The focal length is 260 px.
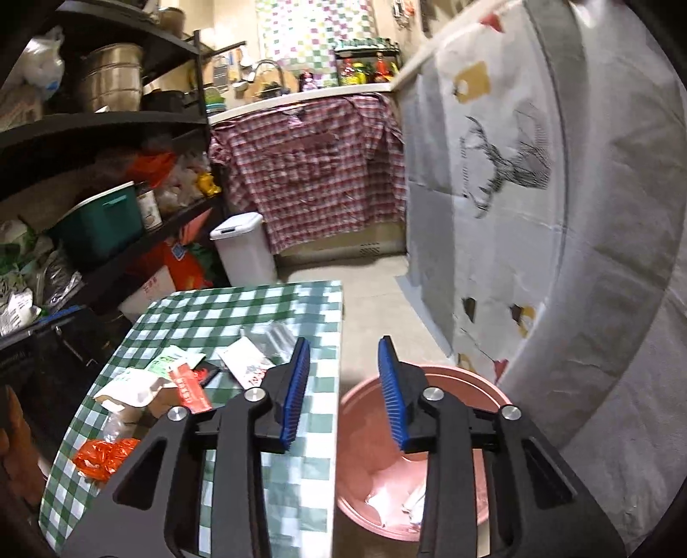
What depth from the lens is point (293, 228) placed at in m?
1.147

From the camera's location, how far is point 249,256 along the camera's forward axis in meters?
0.988

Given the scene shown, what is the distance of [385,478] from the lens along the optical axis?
1.358ft

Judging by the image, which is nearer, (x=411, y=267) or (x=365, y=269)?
(x=411, y=267)

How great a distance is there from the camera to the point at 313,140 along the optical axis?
978 millimetres

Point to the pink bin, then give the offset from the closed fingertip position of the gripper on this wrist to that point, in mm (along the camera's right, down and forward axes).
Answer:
(455, 380), offset (162, 107, 210)

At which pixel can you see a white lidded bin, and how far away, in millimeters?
[245, 251], 975 millimeters

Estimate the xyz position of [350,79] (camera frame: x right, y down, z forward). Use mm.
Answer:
(41, -1151, 1177)

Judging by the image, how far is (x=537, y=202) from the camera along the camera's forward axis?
267 millimetres

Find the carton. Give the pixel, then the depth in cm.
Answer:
(247, 363), 30.6 cm

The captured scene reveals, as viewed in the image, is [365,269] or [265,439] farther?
[365,269]

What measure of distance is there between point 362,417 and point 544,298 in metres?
0.314

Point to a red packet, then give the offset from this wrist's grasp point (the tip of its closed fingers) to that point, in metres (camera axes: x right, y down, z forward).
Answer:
(189,389), offset (-0.200, 0.103, 0.149)

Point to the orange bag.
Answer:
(105,457)

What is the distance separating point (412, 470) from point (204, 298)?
23.17 inches

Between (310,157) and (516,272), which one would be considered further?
(310,157)

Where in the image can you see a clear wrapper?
(269, 335)

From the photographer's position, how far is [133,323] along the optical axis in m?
0.539

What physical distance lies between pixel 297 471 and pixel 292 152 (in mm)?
1085

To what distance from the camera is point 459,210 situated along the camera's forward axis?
50.0 cm

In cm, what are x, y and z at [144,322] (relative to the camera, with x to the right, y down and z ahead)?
(-45.9, 9.5, 47.6)

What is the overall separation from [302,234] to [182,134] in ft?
2.529

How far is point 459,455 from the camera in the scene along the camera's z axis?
0.163ft
